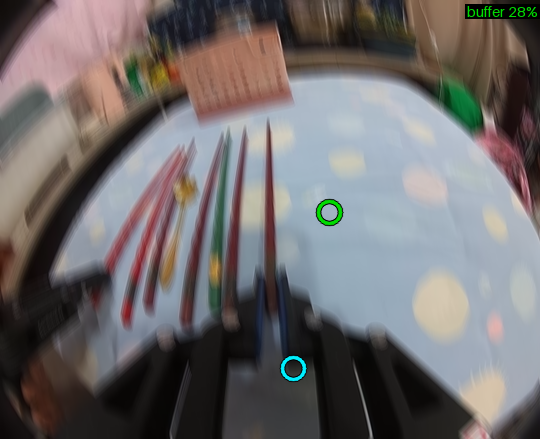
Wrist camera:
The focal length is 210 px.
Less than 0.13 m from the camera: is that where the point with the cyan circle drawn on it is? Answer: Yep
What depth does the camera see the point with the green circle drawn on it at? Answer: 0.155 m
